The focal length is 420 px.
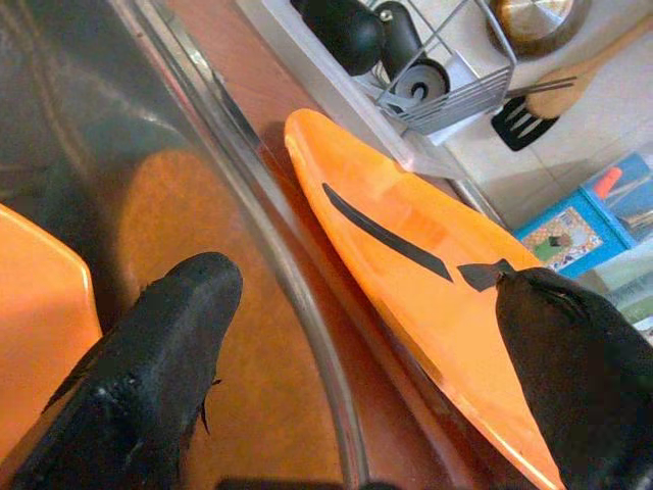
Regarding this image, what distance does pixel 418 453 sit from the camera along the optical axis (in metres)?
0.126

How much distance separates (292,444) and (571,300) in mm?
80

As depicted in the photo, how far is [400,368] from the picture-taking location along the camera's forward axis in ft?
0.473

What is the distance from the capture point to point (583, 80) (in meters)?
0.595

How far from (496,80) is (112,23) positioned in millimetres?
344

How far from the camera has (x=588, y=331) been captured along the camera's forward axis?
0.230 feet

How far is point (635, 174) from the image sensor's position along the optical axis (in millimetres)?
562

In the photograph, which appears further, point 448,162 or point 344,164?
point 448,162

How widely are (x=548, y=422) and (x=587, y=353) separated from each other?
0.018m

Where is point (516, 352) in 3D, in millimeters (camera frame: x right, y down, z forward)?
(42, 24, 92)

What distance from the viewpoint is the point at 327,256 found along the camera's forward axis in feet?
0.500

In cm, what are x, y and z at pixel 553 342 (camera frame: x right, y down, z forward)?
(4.3, 1.9, 7.8)

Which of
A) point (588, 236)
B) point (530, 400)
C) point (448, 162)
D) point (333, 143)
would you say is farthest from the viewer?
point (448, 162)

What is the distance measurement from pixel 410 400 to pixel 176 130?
126 mm

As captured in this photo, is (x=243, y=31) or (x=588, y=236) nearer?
(x=243, y=31)

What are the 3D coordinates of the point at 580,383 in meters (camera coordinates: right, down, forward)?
(0.043, 0.024, 0.071)

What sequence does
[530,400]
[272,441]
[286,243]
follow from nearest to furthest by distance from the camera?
[530,400]
[272,441]
[286,243]

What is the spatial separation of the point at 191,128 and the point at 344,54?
17.8 centimetres

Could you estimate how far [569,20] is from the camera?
0.609 m

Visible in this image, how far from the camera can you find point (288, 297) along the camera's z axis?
0.133 metres

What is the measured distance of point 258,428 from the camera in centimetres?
11.8

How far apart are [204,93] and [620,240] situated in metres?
0.571
